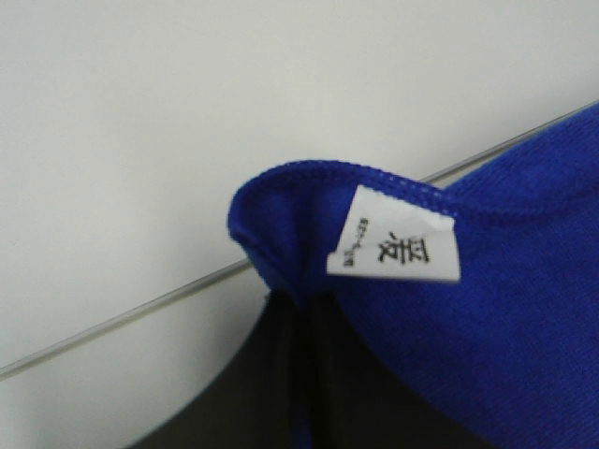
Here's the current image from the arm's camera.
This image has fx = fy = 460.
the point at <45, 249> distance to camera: 18.5 centimeters
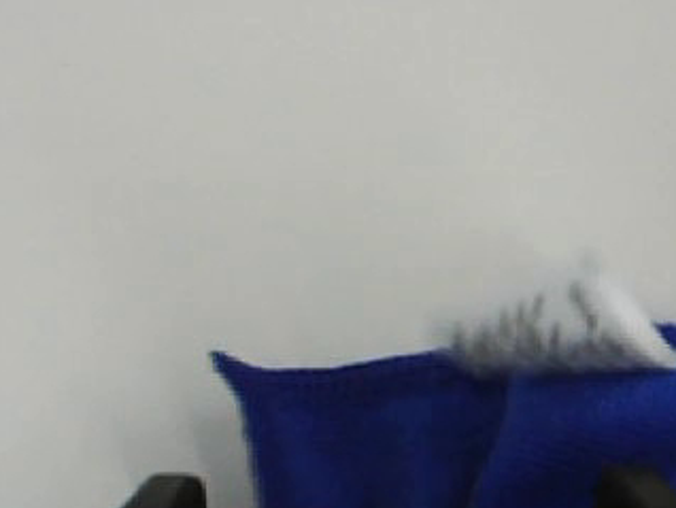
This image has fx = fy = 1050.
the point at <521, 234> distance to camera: 20.9 centimeters
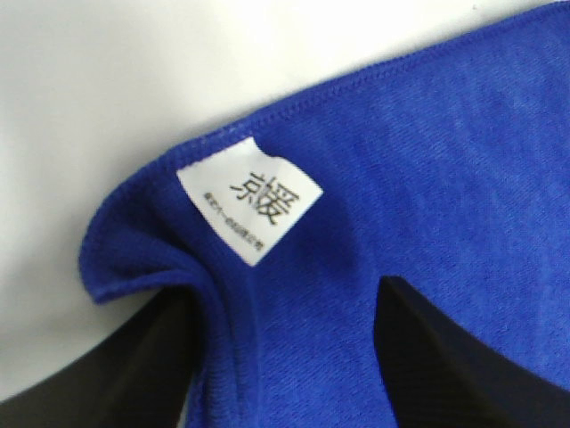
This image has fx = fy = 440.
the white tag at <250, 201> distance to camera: 11.8 centimeters
